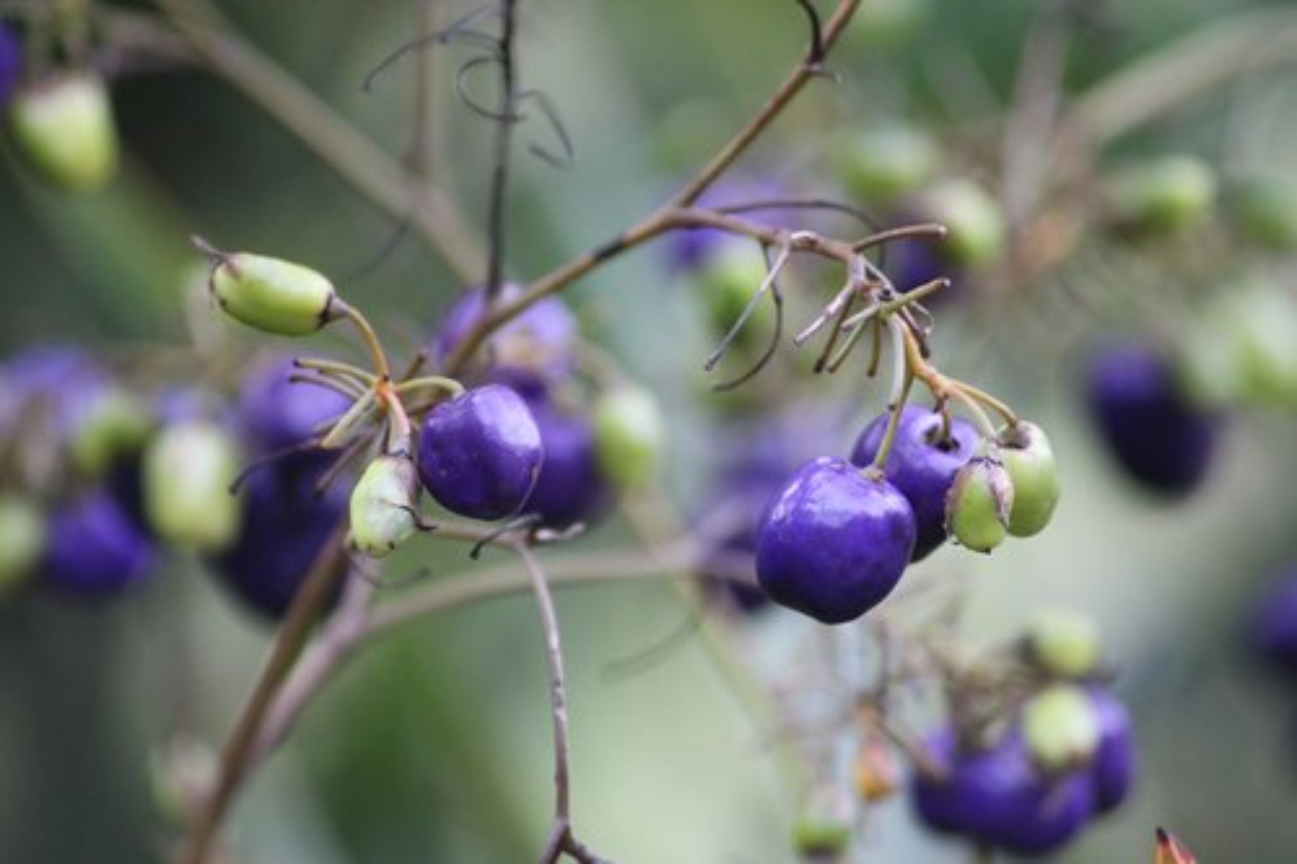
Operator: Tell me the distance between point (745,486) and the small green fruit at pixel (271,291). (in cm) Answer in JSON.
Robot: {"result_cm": 13.2}
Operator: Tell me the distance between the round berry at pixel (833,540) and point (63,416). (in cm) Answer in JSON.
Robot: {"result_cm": 12.0}
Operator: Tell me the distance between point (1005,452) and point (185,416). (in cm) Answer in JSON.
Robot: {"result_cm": 10.6}
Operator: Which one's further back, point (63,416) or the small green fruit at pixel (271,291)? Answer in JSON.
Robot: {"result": "point (63,416)"}
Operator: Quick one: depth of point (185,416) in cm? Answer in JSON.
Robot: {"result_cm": 33.4}
